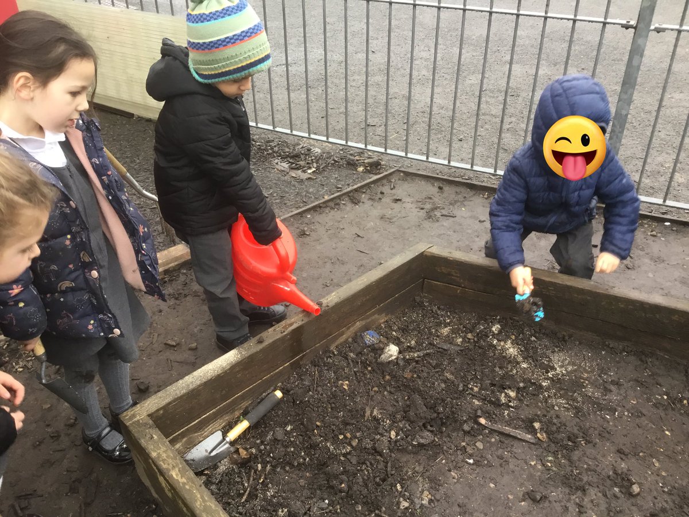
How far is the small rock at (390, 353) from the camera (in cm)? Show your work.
Edges: (392, 344), (383, 362)
Actual size ~ 8.5 cm
Size in the image = sqrt((392 - 383)**2 + (362 - 344)**2) = 20 px
Focal length ~ 560 px
Distance from the camera = focal length * actual size / size in the image = 560 * 8.5 / 20 = 238.0 cm
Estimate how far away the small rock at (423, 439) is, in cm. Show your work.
Edges: (414, 439), (434, 439)
Actual size ~ 7.1 cm
Size in the image = 434 - 414 = 20 px
Distance from the camera = focal length * actual size / size in the image = 560 * 7.1 / 20 = 198.8 cm
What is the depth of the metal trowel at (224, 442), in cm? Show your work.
Edges: (187, 464), (282, 396)
Actual size ~ 39.7 cm
Size in the image = sqrt((282 - 187)**2 + (464 - 396)**2) = 117 px
Distance from the camera = focal length * actual size / size in the image = 560 * 39.7 / 117 = 190.0 cm
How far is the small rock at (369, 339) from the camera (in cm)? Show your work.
Edges: (360, 338), (380, 338)
Actual size ~ 8.2 cm
Size in the image = 380 - 360 = 20 px
Distance from the camera = focal length * actual size / size in the image = 560 * 8.2 / 20 = 229.6 cm
